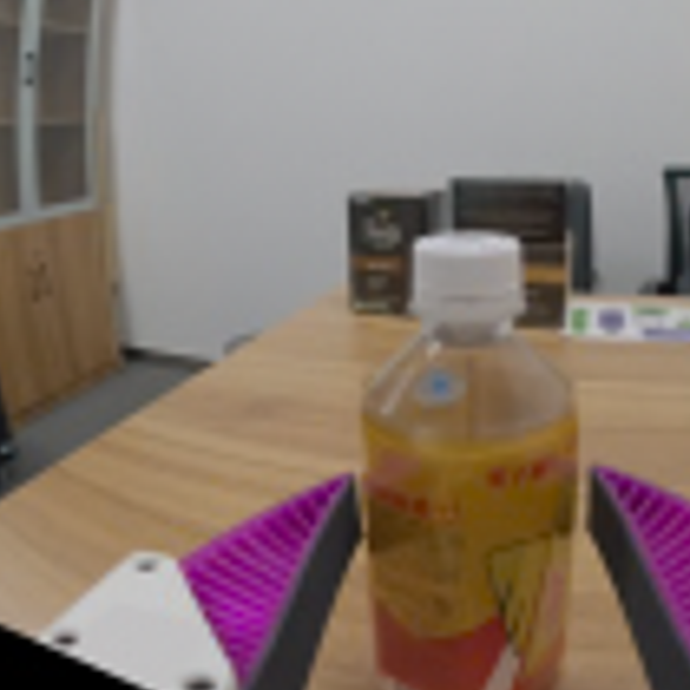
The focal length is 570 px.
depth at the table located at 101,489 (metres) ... 0.37
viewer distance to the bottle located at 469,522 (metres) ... 0.14
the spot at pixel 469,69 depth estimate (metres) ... 1.59
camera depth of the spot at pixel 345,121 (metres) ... 1.80
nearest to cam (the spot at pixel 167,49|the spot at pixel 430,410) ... spot at pixel 430,410
